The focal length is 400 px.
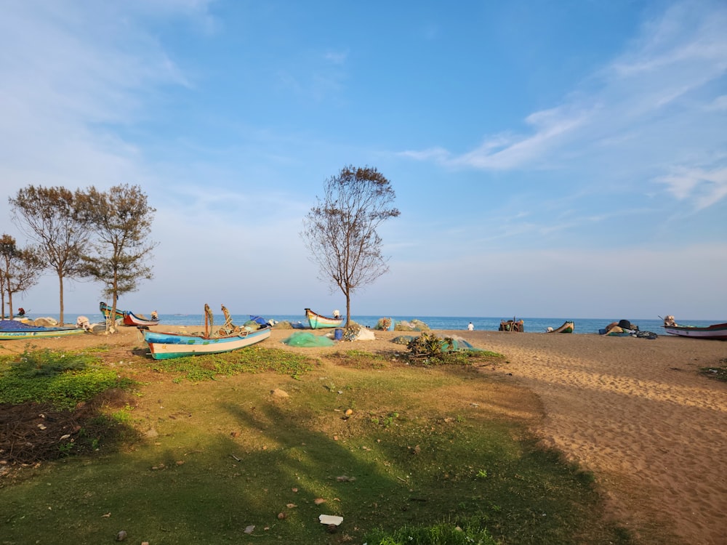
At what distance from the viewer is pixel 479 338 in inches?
1159

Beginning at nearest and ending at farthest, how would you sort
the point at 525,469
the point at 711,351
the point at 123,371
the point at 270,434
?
the point at 525,469 < the point at 270,434 < the point at 123,371 < the point at 711,351

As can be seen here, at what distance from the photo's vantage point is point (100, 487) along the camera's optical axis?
571cm

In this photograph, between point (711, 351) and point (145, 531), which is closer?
point (145, 531)

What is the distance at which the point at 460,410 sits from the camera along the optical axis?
10.1 meters

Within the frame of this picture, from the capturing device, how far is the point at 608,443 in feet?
25.3

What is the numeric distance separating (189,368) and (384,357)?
8196mm

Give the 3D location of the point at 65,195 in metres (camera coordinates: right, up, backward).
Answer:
(-21.78, 5.61, -29.09)

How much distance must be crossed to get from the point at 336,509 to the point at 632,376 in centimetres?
1350

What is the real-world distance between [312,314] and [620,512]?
30060 mm

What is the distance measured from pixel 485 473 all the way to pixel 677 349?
21.4 meters

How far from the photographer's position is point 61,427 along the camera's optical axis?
7418mm

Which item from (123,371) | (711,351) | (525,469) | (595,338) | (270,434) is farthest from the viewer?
(595,338)

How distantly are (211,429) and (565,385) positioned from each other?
1078cm

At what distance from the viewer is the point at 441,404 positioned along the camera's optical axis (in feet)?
34.8

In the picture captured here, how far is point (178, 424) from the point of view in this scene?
27.8 feet

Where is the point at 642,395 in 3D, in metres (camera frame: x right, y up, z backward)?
(8.03, -3.55, -11.45)

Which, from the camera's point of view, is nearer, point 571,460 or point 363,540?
point 363,540

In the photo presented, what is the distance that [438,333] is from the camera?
33344mm

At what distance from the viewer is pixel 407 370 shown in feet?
49.5

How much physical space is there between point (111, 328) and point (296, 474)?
83.2 ft

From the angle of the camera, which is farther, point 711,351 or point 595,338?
point 595,338

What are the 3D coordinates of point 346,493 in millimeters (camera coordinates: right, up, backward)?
(-258, -3347, -6012)
